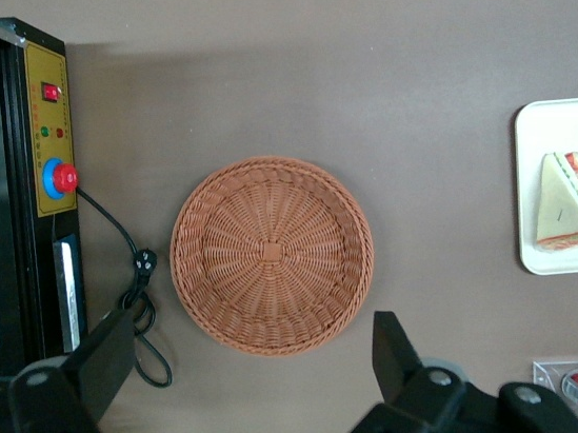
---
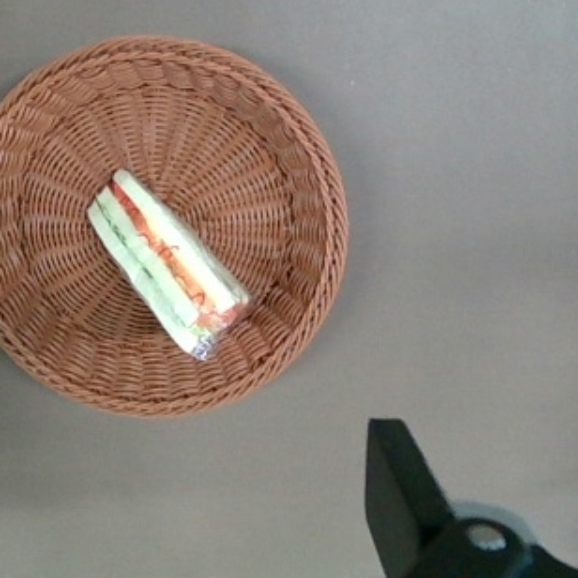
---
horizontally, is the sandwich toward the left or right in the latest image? Left
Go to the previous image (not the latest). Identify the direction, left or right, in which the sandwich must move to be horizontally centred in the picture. Left
